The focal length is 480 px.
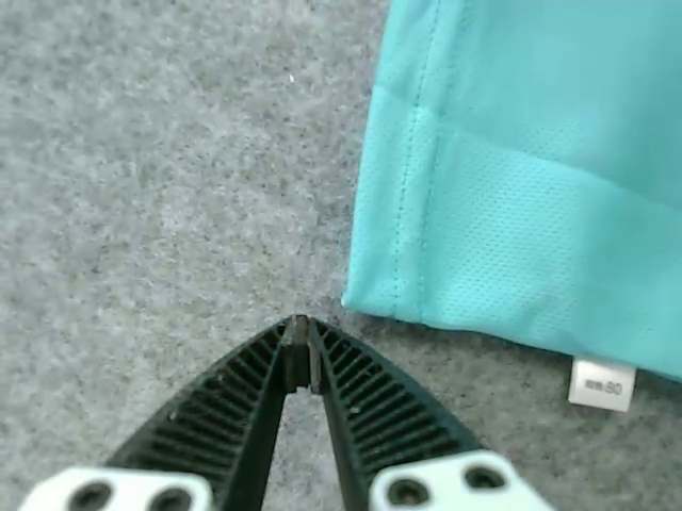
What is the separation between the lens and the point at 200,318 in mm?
137

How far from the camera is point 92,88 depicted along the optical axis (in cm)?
13.6

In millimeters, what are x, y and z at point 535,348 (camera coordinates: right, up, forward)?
(55, -26, 130)

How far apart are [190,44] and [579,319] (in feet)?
0.407

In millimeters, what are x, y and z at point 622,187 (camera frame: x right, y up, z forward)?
(71, 15, 117)

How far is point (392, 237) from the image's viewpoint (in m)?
0.120

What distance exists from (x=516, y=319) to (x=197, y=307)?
0.085 m

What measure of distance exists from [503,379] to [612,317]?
31mm

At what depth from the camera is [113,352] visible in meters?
0.140

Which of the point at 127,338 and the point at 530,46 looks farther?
the point at 127,338

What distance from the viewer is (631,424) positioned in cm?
12.9

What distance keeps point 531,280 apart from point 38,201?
13.6 centimetres

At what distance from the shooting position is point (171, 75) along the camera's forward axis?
13.4cm

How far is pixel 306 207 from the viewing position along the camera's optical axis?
0.133 metres

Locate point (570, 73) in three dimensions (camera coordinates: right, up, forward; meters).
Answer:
(0.058, 0.043, 0.118)

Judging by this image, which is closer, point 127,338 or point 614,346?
point 614,346

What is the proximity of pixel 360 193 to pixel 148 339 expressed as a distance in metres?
0.074

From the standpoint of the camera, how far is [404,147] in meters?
0.119

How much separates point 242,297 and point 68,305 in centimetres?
5.1

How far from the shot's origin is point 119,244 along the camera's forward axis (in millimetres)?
138
